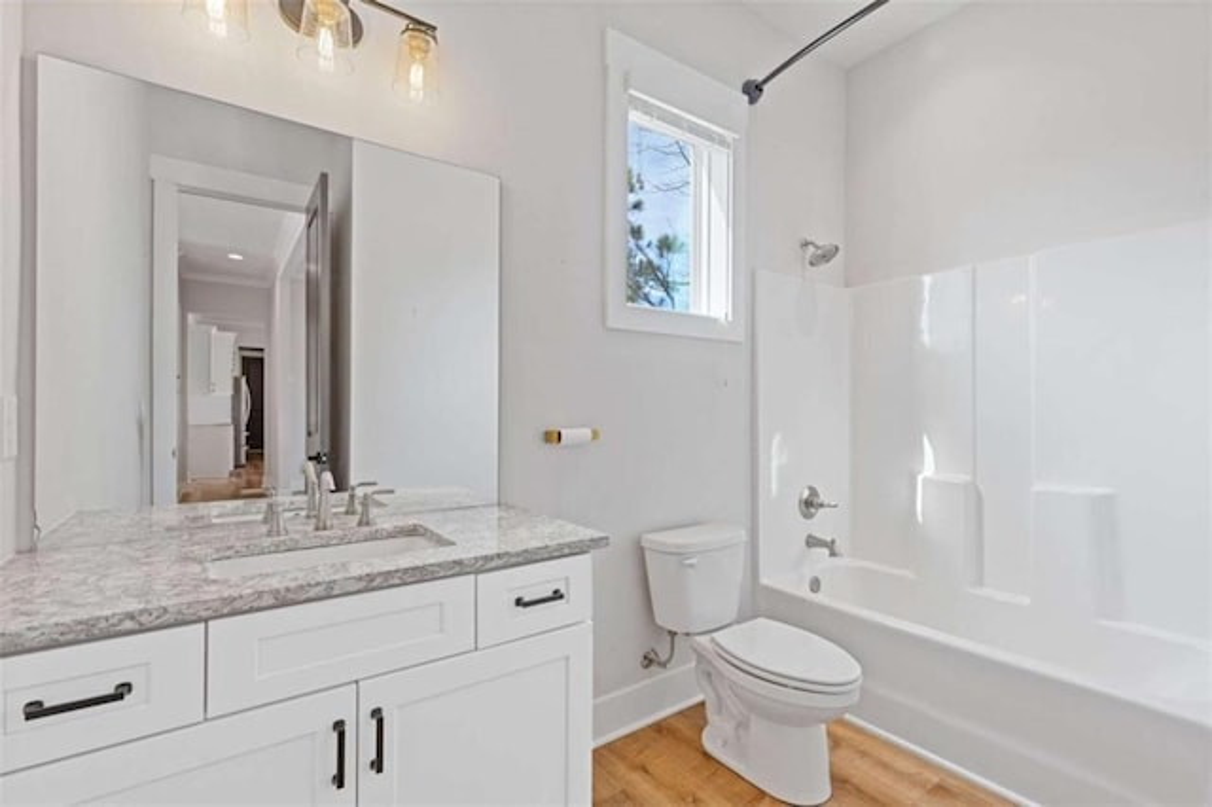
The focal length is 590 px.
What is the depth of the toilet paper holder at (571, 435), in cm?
193.0
